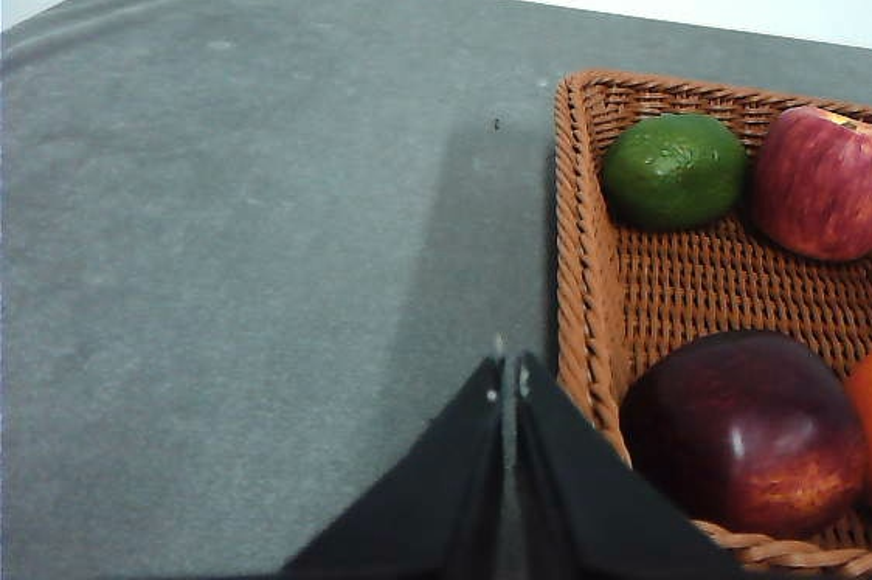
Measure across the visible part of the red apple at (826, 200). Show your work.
Real size: about 6.9 cm
Edge pixels: (811, 257), (849, 117)
Apparent size = sqrt((849 - 811)^2 + (257 - 117)^2) = 145 px
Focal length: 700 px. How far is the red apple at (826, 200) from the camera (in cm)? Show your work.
Distance from the camera = focal length * real size / apparent size = 700 * 6.9 / 145 = 33.3 cm
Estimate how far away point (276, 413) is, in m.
0.253
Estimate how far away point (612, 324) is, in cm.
26.6
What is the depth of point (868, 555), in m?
0.162
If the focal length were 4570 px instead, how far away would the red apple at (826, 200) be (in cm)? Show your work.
Distance from the camera = focal length * real size / apparent size = 4570 * 6.9 / 145 = 217.5 cm
